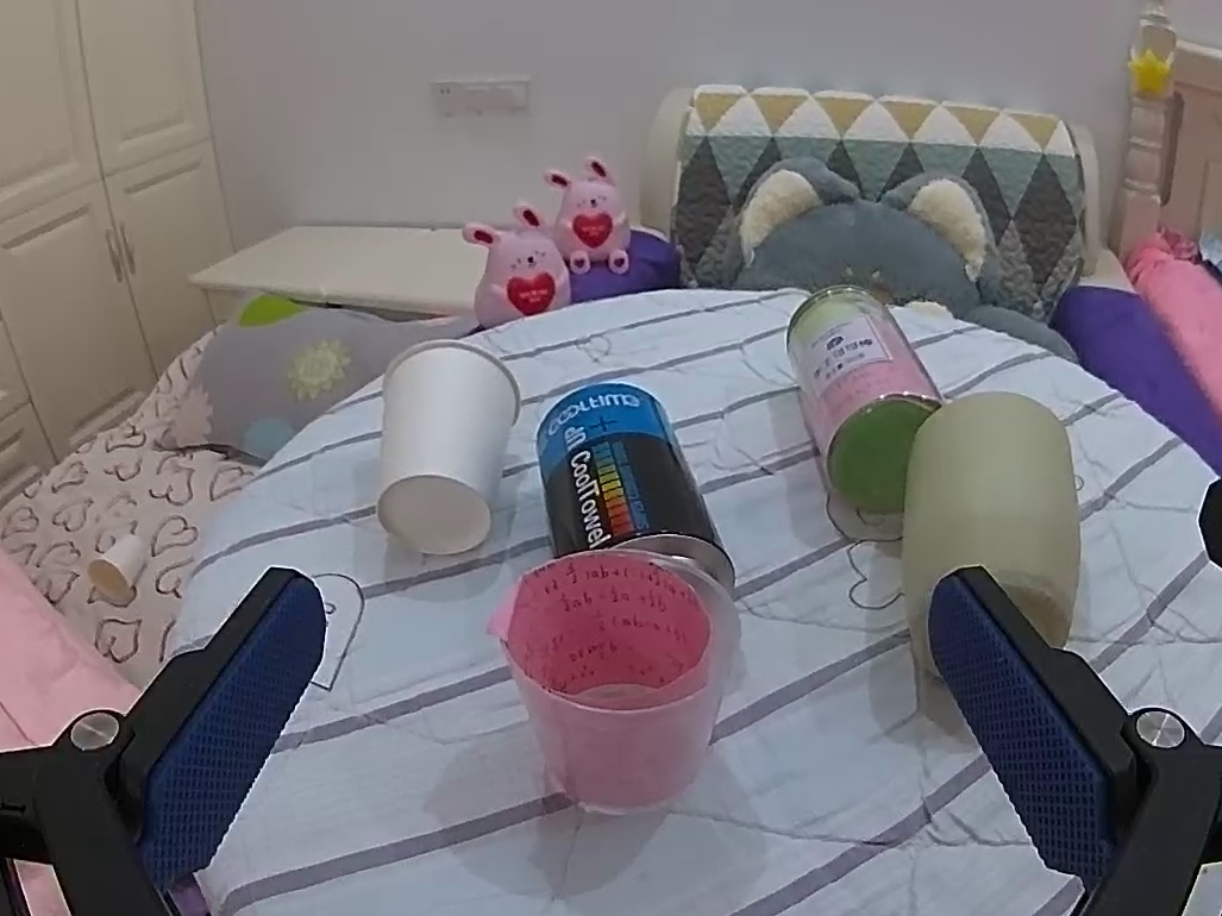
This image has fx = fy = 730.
the location of the white paper cup at 449,399 relative to the pink cup at 621,646, in camera left/right, up/down, forward/back: 8 centimetres to the left, 8 centimetres up and 9 centimetres forward
The pink-green canister at 865,393 is placed, relative to the pink cup at 621,646, to the right in this shot.
The pink-green canister at 865,393 is the target; the vertical direction the pink cup at 621,646 needs to travel in the image is up.
